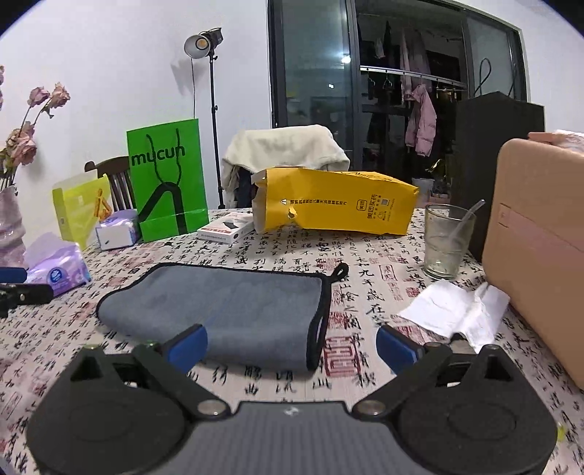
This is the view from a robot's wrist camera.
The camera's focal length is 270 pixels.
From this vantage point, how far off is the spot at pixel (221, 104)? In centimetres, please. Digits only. 158.3
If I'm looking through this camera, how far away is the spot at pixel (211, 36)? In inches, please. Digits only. 48.1
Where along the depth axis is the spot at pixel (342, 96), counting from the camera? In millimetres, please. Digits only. 1789
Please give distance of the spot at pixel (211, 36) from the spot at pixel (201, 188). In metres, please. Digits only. 1.460
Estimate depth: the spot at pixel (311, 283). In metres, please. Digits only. 0.370
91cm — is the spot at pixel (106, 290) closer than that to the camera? yes
